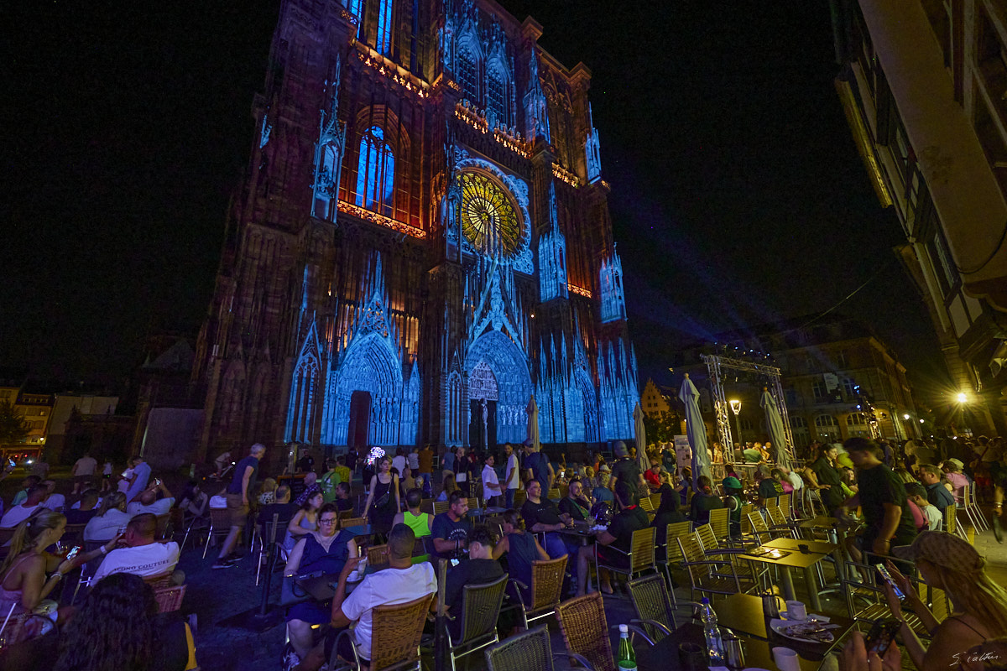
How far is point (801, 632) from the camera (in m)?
2.504
